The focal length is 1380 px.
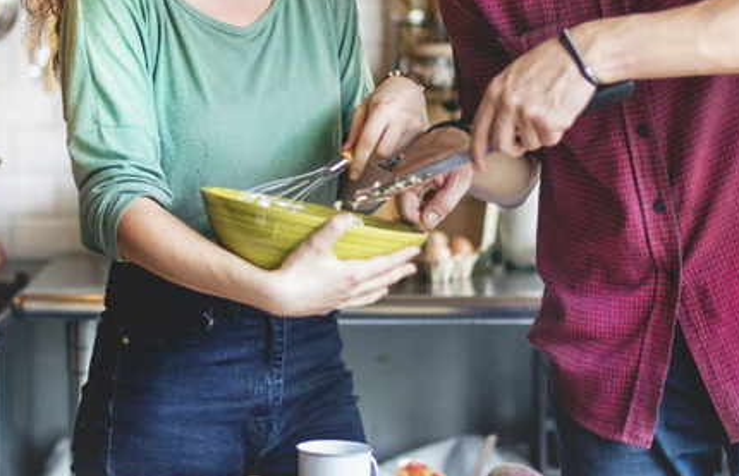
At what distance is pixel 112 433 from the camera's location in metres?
2.07

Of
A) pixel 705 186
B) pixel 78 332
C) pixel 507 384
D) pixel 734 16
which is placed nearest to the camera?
pixel 734 16

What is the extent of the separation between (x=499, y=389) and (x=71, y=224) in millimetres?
1364

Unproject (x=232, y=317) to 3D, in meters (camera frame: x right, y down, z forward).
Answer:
(-0.21, 0.12, 2.08)

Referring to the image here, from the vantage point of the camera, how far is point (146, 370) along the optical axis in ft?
6.82

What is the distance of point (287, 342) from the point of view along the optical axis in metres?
2.10

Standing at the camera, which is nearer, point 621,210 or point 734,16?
point 734,16

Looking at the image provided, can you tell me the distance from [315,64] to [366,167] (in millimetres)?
184

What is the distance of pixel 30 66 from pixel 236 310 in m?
2.22

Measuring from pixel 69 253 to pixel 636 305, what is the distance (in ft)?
8.29

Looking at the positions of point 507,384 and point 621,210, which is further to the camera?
point 507,384

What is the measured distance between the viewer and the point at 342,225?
5.55ft

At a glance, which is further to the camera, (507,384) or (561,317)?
(507,384)

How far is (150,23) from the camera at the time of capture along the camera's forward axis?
6.75 feet

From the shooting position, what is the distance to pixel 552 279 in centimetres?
207

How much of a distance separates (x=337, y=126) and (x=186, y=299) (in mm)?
375

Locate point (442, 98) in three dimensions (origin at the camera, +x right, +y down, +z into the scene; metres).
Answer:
(0.21, -0.40, 3.91)

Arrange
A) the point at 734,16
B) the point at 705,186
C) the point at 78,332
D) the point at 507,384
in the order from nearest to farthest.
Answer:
1. the point at 734,16
2. the point at 705,186
3. the point at 78,332
4. the point at 507,384

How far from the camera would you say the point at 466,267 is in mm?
3638

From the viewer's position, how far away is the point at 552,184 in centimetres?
210

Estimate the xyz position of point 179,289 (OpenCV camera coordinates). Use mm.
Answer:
(-287, 78, 2089)

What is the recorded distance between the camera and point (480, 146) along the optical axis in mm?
1794

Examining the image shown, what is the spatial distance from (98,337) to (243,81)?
0.47 m
